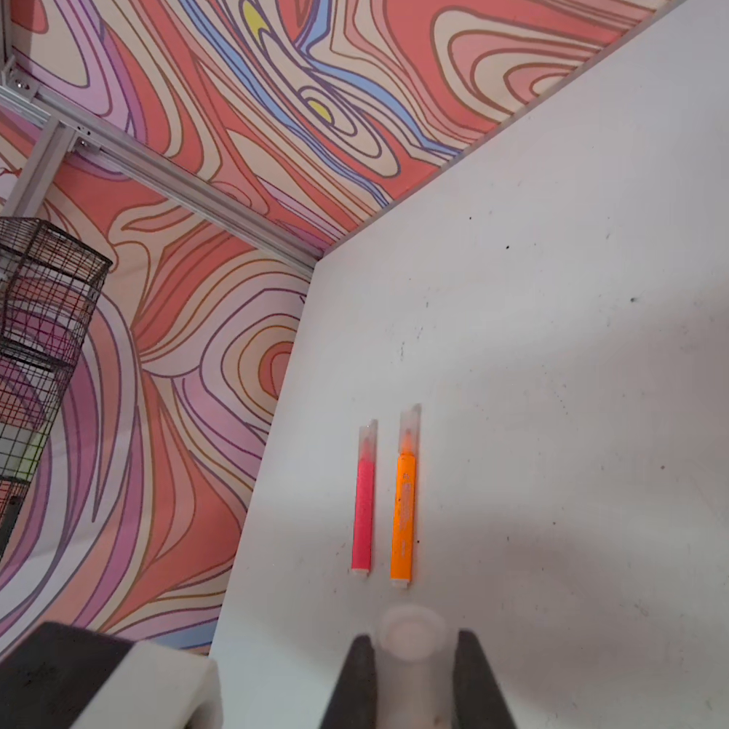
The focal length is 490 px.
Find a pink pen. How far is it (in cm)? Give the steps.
Position in the image: (360, 566)
Edge pixels: (360, 573), (369, 423)
Apparent size = sqrt((369 - 360)^2 + (573 - 423)^2) = 150 px
Real size ≈ 13.3 cm
Distance from the camera = focal length * real size / apparent size = 490 * 13.3 / 150 = 43.4 cm
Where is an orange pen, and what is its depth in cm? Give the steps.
Position in the image: (404, 514)
Edge pixels: (400, 585), (412, 407)
Apparent size = sqrt((412 - 400)^2 + (585 - 407)^2) = 178 px
Real size ≈ 14.3 cm
Distance from the camera = focal length * real size / apparent size = 490 * 14.3 / 178 = 39.4 cm
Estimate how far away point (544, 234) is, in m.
0.387
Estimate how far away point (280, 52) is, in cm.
52.1
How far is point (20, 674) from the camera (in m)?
0.105
